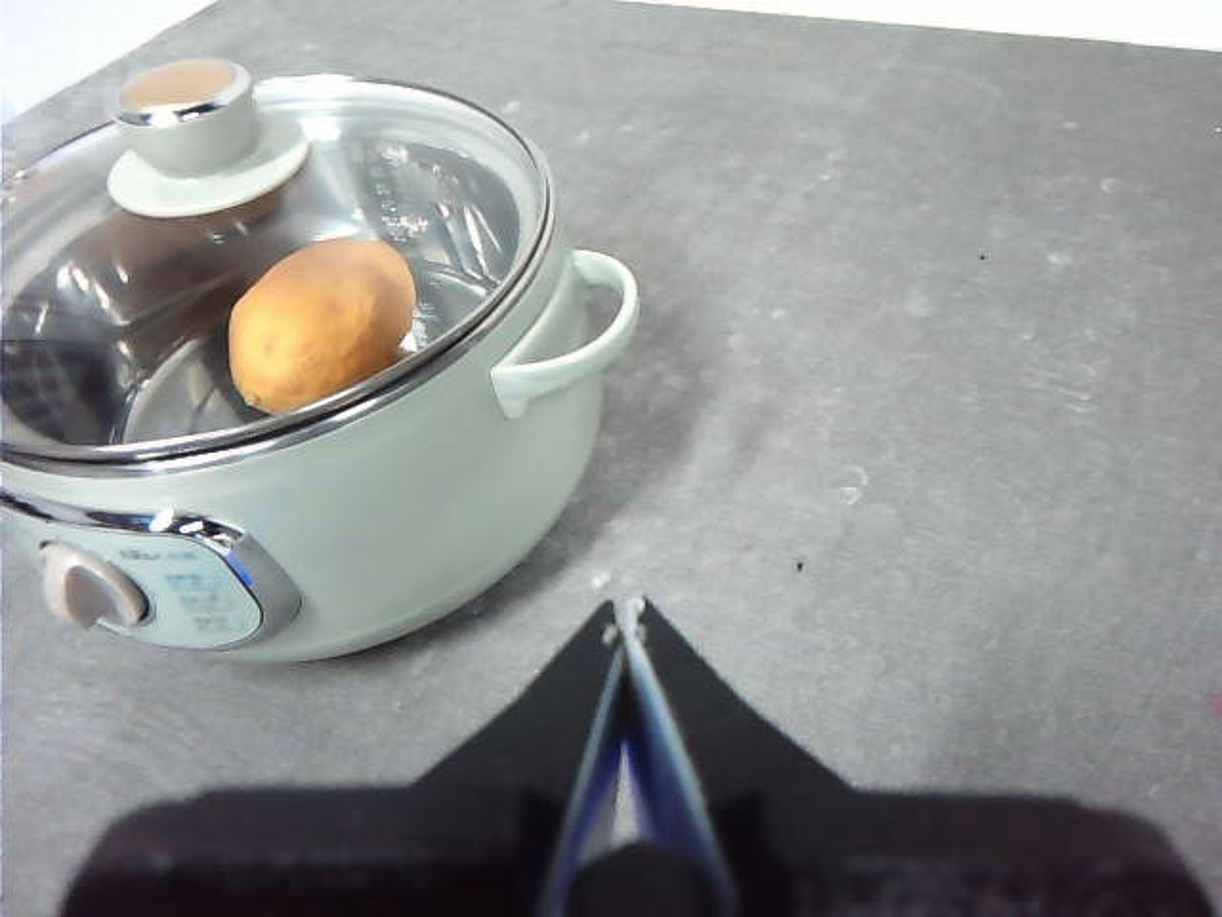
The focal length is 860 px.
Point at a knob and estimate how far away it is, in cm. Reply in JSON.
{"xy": [86, 591], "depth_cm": 28.6}
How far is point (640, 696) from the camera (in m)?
0.104
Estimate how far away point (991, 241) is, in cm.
49.5
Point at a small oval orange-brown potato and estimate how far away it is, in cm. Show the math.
Position in the image: (325, 319)
Opposite edges: (229, 361), (411, 277)
Size in the image = sqrt((411 - 229)^2 + (361 - 277)^2) = 200 px
Actual size ≈ 8.6 cm
Distance from the camera = focal length * actual size / size in the image = 860 * 8.6 / 200 = 37.0 cm
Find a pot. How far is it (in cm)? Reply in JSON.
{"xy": [193, 520], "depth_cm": 26.9}
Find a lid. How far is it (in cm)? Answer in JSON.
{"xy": [222, 161], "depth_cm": 29.3}
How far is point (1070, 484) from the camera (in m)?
0.379
